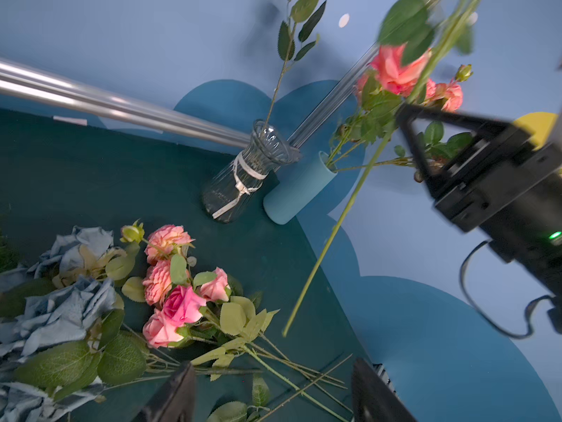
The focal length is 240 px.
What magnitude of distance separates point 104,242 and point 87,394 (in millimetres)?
155

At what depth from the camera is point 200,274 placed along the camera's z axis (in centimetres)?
37.0

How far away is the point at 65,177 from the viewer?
36.0cm

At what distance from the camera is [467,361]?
1.886 feet

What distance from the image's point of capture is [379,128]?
416 mm

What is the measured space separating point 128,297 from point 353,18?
0.680 meters

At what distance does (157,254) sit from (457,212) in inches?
14.88

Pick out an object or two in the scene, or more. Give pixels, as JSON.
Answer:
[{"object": "ribbed glass vase", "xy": [243, 175]}]

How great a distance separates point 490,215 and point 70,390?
361mm

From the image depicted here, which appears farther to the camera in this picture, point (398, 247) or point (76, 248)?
point (398, 247)

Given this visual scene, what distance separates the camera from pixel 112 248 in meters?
0.306

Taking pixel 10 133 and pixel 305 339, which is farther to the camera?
pixel 305 339

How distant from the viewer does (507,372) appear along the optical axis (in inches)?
20.98

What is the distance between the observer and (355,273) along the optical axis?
721 mm

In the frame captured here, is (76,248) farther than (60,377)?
Yes

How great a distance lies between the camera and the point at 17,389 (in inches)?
7.02

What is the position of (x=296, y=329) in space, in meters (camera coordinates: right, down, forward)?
(0.034, 0.257, 0.533)

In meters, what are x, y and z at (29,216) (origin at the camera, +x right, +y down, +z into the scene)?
(-0.338, 0.006, 0.306)
